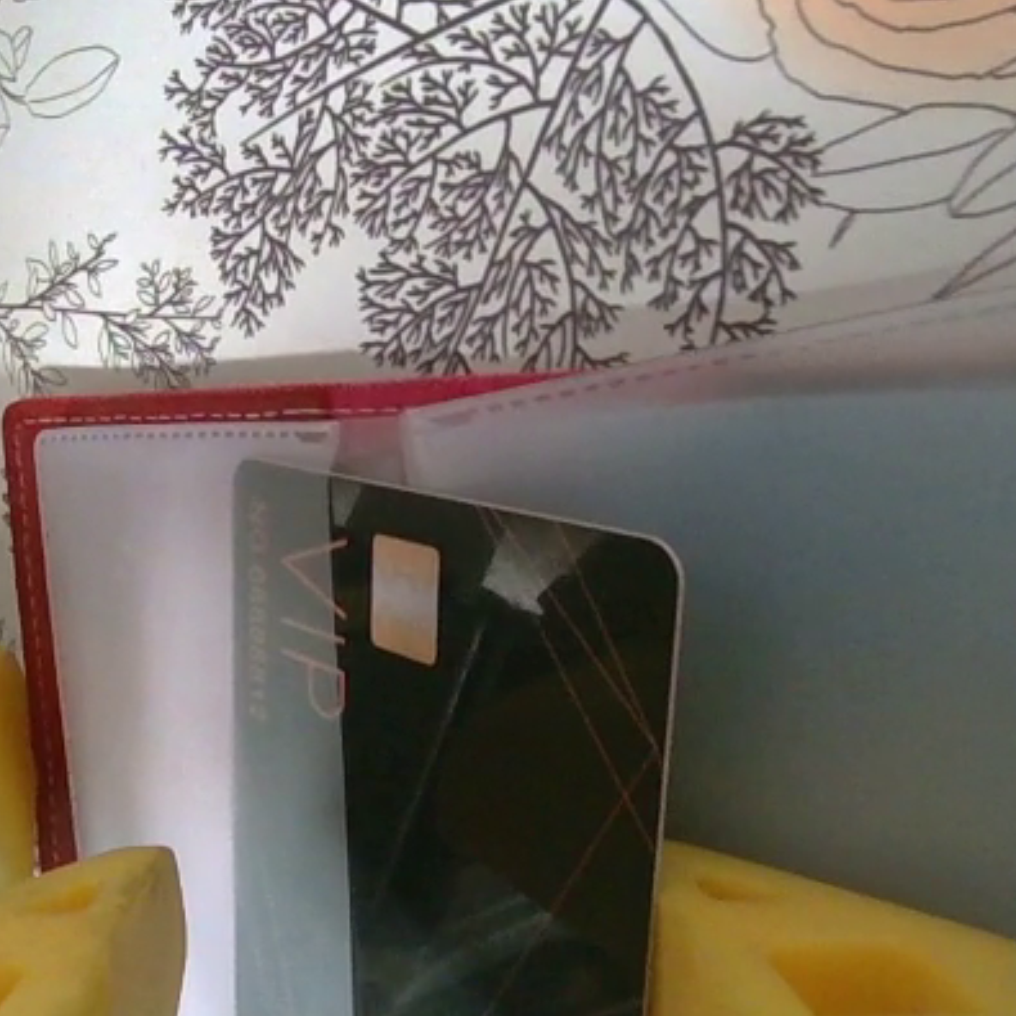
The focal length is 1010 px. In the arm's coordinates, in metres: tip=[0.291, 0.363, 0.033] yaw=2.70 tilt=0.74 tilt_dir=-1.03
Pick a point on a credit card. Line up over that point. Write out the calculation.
Credit card: at (505, 767)
Spot straight below the gripper: (434, 865)
Gap right in the picture ≈ 0.008 m
Gap up in the picture ≈ 0.011 m
Picture right, in the arm's axes = (cos(yaw), sin(yaw)) = (cos(2.70), sin(2.70)) = (-0.904, 0.427)
Picture up, in the arm's axes = (-sin(yaw), cos(yaw)) = (-0.427, -0.904)
Move = gap right × picture right + gap up × picture up = 0.008 × (-0.904, 0.427) + 0.011 × (-0.427, -0.904) = (-0.012, -0.007) m
Goal = tip + move = (0.291, 0.363) + (-0.012, -0.007) = (0.279, 0.356) m
Length of the move = √((-0.012)² + (-0.007)²) = 0.014 m
Lined up before moving (within 0.02 m)? 0.014 < 0.02, so yes
